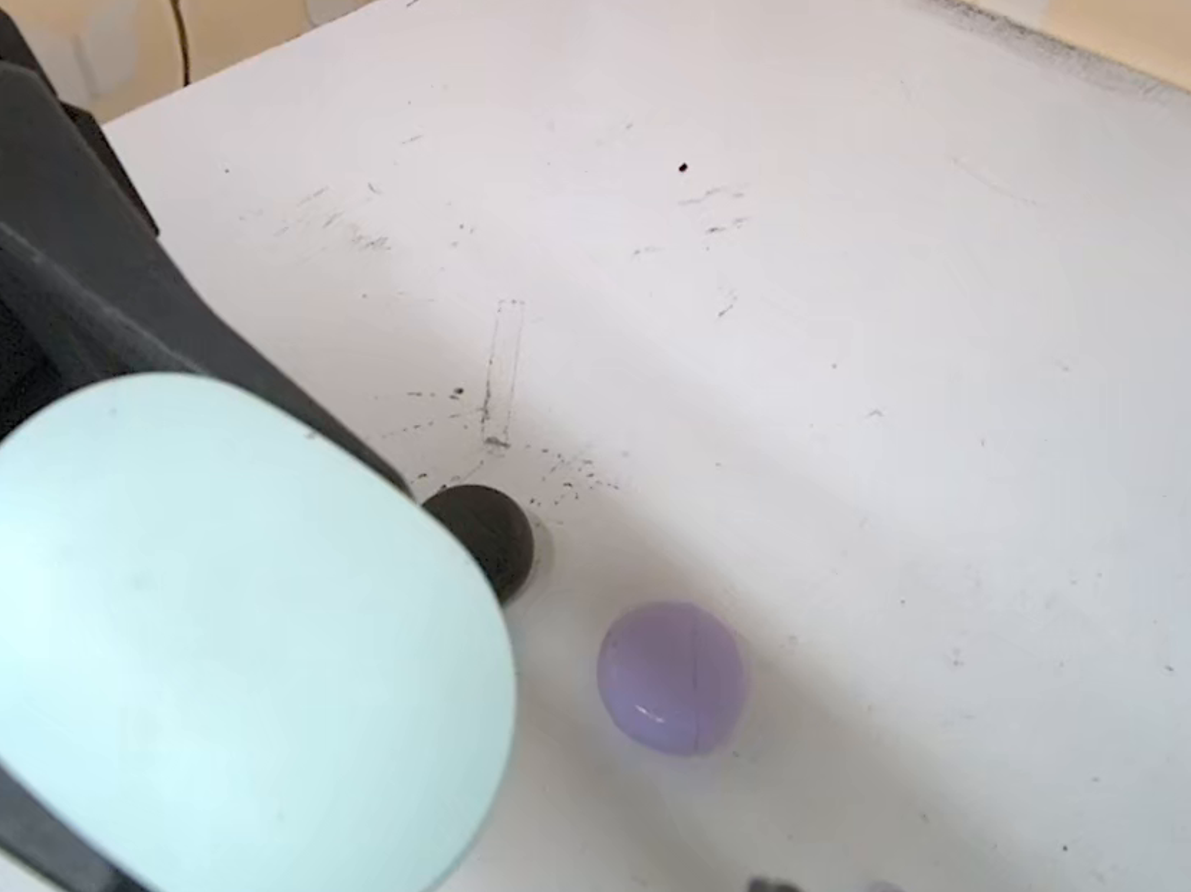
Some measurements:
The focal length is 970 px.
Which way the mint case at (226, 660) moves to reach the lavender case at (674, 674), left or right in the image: right.
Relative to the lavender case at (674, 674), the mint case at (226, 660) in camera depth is closer.
